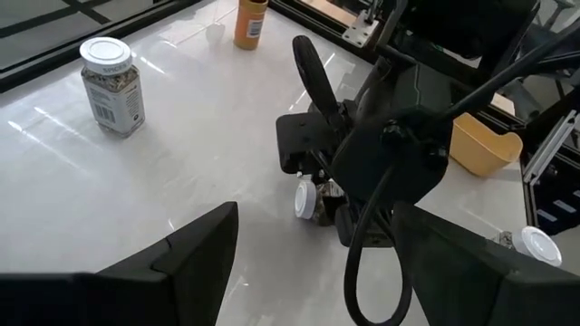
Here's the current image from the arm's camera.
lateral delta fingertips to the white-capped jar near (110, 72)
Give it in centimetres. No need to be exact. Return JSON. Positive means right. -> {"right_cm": -19}
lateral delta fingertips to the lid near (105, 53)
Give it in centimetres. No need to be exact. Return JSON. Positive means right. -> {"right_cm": -20}
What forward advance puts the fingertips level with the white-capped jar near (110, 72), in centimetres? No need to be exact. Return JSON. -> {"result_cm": 21}
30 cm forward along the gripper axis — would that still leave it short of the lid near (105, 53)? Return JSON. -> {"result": false}
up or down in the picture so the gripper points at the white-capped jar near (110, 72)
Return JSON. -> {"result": "up"}
